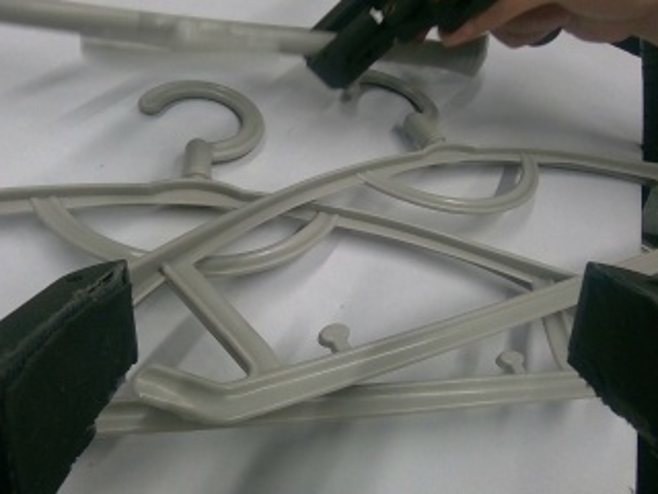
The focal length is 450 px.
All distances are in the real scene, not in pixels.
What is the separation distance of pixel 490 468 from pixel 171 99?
22.7 centimetres

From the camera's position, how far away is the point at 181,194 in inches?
7.51

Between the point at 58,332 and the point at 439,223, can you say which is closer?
the point at 58,332

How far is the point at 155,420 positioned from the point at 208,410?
0.99 inches

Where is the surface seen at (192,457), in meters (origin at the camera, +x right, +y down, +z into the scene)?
(-0.044, 0.068, 0.141)

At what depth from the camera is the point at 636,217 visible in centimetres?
27.4

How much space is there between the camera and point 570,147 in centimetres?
30.4

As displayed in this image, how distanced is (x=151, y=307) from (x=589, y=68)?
15.60 inches

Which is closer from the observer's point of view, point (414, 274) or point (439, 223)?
point (414, 274)

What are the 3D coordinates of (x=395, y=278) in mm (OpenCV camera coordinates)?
(30, 14, 204)

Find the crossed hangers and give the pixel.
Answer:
(309, 309)

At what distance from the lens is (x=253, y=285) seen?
0.185m

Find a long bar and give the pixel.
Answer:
(132, 29)

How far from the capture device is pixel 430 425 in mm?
168

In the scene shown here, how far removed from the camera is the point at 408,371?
178 mm

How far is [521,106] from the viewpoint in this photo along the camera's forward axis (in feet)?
1.052

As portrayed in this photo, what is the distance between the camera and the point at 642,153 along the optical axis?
1.054 ft

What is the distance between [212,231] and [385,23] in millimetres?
135
